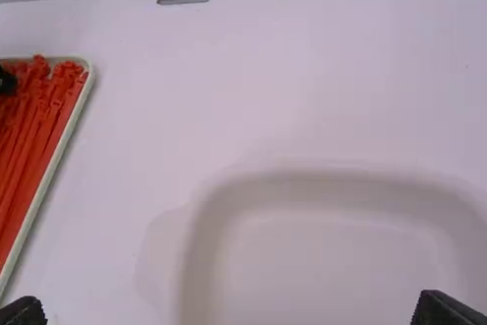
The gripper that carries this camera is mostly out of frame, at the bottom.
Along the approach axis, how far is the dish at (334, 184) ahead of the jaws?
(a) 16 cm (b) 30 cm (c) 104 cm (d) 56 cm
Answer: a
Sideways distance, fingertips to the dish at (334, 184)?
(a) right by 7 cm (b) left by 7 cm
Answer: a
